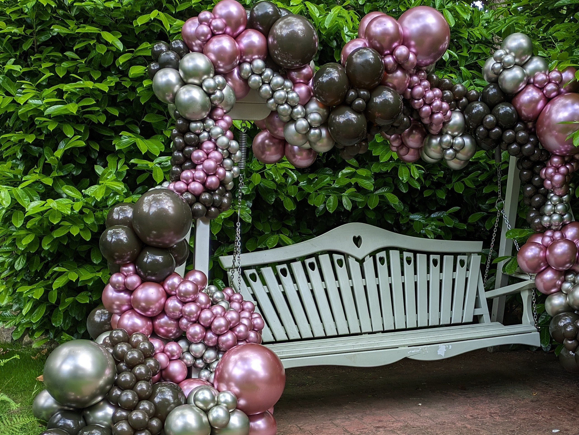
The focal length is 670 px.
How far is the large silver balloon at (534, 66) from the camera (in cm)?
429.7
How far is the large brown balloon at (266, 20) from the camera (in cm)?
381.4
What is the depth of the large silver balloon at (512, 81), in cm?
427.7
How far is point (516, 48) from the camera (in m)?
4.281
